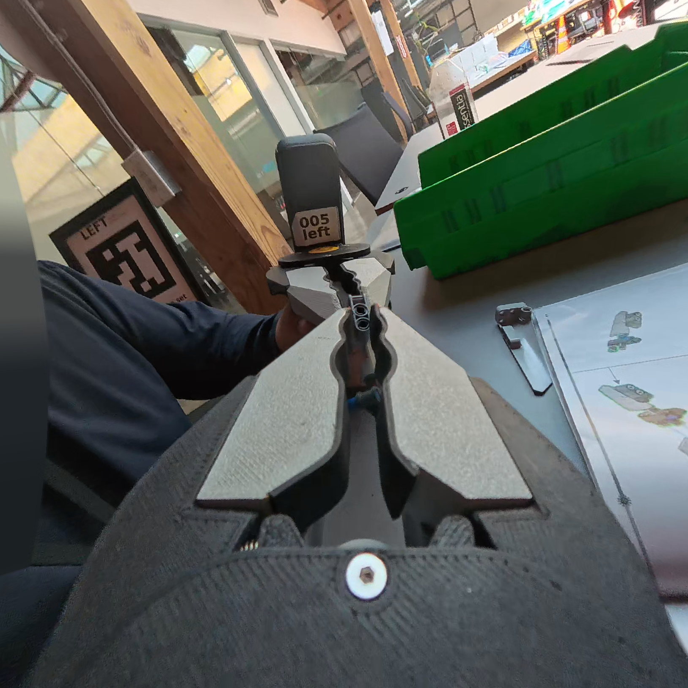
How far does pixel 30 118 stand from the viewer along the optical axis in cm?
308.9

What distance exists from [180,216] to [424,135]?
1.070 meters

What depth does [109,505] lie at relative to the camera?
0.990 ft

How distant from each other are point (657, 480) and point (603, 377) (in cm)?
7.0

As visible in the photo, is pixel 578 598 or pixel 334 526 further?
pixel 334 526

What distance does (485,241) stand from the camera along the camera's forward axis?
0.333m

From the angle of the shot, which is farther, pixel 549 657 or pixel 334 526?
pixel 334 526

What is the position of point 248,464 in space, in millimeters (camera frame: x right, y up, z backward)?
(-19, -25, -72)

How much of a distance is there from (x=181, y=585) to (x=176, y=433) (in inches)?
14.57

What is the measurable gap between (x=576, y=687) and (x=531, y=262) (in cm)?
33.8

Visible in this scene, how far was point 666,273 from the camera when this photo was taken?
220mm

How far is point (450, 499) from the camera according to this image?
0.064m

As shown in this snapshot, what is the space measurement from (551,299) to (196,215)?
927 millimetres

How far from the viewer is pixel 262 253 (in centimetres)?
96.8

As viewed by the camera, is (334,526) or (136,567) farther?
(334,526)

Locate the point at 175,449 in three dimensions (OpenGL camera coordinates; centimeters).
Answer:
(-3.6, -2.2, -7.6)

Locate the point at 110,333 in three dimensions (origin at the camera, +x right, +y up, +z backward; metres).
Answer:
(-0.239, 0.012, -0.368)

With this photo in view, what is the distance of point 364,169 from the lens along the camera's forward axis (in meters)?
1.216

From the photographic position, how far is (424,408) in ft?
0.274

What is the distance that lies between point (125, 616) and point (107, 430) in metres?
0.331

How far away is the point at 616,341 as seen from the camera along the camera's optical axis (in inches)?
7.71
